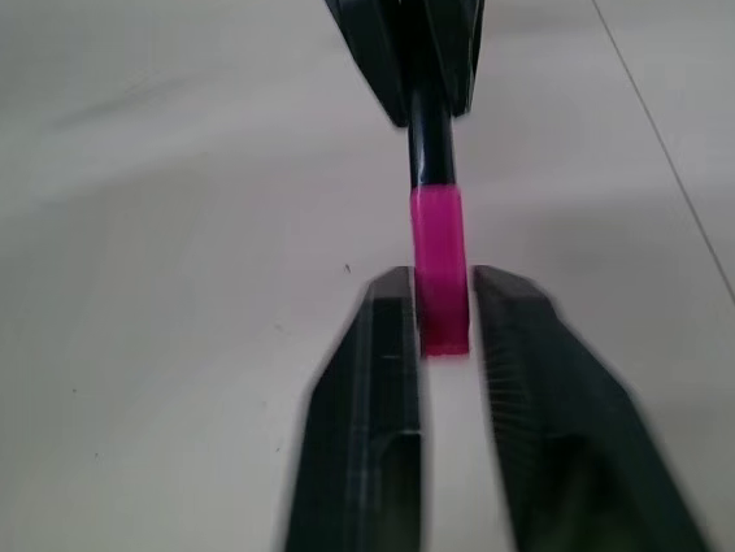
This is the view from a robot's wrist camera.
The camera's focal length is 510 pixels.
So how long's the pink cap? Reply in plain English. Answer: Physically, the pink cap is about 3.2 cm in length.
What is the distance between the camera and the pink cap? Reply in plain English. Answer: The pink cap has a depth from the camera of 9.8 cm.
